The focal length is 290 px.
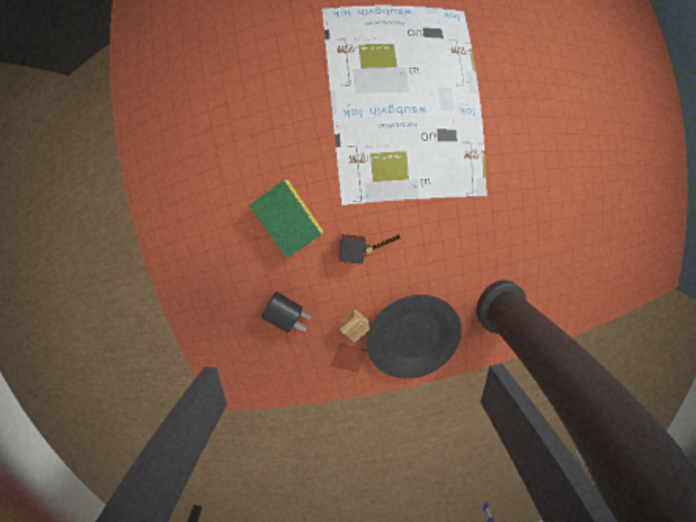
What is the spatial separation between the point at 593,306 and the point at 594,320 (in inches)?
1.61

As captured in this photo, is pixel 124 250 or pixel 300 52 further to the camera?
pixel 124 250

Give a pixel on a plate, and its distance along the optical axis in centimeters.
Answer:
(414, 336), 44.1 centimeters

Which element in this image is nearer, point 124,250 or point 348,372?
point 348,372

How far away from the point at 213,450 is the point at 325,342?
178.6 cm

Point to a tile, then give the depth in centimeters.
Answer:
(348, 358), 45.2 centimeters

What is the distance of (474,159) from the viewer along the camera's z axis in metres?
0.370

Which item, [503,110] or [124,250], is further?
[124,250]

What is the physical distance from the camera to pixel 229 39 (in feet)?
1.031

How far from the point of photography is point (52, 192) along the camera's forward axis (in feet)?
3.349

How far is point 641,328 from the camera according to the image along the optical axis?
52.82 inches

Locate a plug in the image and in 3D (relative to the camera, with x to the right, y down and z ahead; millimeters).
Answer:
(284,312), at (-87, 71, 390)

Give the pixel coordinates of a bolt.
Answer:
(375, 246)

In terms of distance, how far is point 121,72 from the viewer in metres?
0.311

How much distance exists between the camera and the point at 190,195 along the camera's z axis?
14.86 inches

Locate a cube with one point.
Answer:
(355, 325)

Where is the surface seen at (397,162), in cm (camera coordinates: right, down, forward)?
(6.6, -13.3, 37.2)

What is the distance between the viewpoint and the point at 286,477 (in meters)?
1.591

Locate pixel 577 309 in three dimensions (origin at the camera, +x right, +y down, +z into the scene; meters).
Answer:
(0.452, 0.090, 0.443)

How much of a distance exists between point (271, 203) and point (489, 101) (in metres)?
0.341

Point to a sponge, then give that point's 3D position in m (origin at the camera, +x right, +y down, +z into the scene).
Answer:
[286,218], at (-0.078, -0.054, 0.362)

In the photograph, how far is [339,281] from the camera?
1.371 feet

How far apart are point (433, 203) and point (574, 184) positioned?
0.269m
